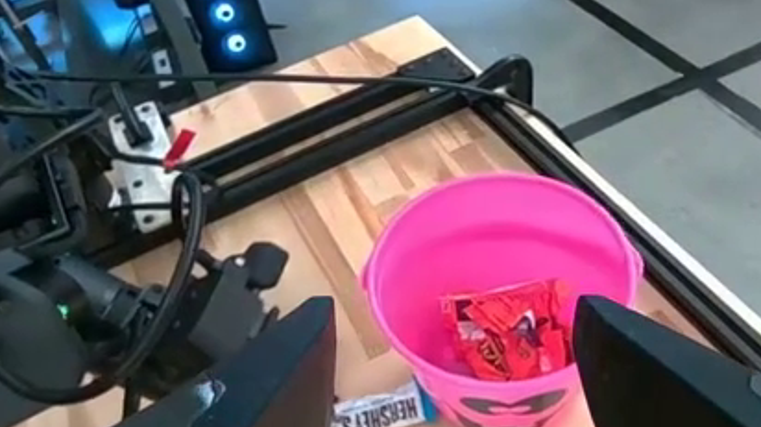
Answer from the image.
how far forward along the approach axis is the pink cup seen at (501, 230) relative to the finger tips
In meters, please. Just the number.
0.282
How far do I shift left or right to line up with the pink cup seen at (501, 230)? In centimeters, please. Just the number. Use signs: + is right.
4.7
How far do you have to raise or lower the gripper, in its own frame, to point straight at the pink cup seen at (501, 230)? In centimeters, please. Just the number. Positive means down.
8.9
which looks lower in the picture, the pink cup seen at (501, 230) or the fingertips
the fingertips
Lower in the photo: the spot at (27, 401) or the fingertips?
the spot at (27, 401)
